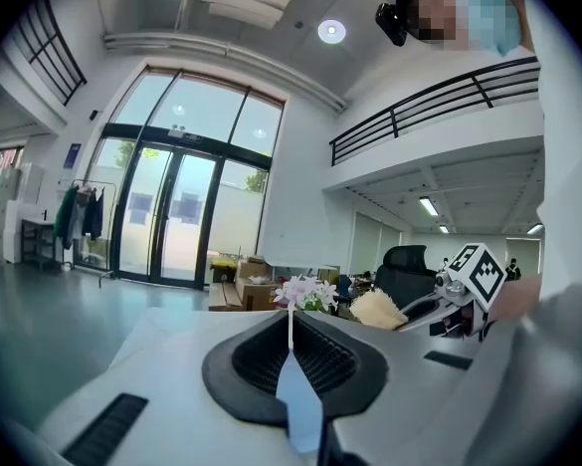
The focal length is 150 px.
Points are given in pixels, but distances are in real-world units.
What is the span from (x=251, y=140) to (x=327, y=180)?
182.3cm

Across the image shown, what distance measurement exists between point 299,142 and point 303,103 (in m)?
1.300

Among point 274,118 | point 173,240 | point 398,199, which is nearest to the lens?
point 173,240

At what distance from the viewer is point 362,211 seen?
12.775 feet

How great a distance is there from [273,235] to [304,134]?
2.384m

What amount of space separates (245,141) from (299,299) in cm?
320.1

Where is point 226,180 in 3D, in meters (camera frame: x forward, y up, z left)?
(2.580, 0.973, 1.191)

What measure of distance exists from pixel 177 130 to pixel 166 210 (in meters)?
1.483

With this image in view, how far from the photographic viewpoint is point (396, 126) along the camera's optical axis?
1.910m

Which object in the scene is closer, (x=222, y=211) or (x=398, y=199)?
(x=222, y=211)

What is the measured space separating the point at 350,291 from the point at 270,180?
2.993 m

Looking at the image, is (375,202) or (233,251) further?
(375,202)

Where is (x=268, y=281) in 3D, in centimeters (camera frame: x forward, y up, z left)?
(207.1, -69.1, 32.7)

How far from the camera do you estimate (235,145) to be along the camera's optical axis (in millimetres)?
2593

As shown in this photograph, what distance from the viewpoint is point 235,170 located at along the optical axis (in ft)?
8.722

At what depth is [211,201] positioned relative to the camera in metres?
2.430

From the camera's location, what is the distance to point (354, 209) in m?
3.726

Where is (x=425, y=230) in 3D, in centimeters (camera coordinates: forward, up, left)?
(468.4, 12.9, -516.7)

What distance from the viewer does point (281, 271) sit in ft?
7.815

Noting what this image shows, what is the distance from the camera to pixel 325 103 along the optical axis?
3.175 meters

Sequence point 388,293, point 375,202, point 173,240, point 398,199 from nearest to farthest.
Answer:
point 388,293 < point 173,240 < point 398,199 < point 375,202

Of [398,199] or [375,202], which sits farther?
[375,202]

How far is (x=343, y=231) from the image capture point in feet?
11.588
